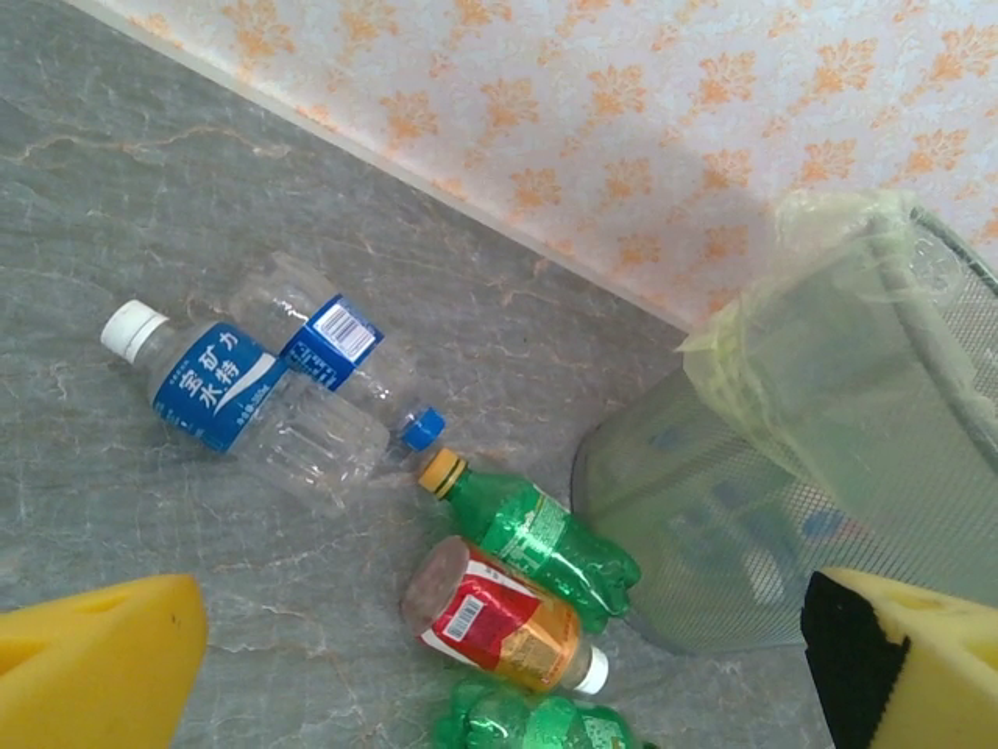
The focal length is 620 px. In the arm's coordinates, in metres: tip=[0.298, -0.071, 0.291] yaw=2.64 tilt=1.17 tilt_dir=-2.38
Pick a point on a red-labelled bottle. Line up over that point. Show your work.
Red-labelled bottle: pixel (499, 617)
Where the gripper would land: (159, 739)
Error right in the image ≈ 0.148 m
Error up in the image ≈ 0.064 m
Image right, in the arm's axes = (cos(yaw), sin(yaw)) = (cos(2.64), sin(2.64)) = (-0.877, 0.481)
Image up, in the arm's axes = (-sin(yaw), cos(yaw)) = (-0.481, -0.877)
Move = error right × image right + error up × image up = 0.148 × (-0.877, 0.481) + 0.064 × (-0.481, -0.877) = (-0.161, 0.015) m
Target = tip + move = (0.298, -0.071) + (-0.161, 0.015) = (0.137, -0.056) m
Distance to move = √((-0.161)² + 0.015²) = 0.162 m
Already lined up (within 0.02 m)? 0.162 ≥ 0.02, so no
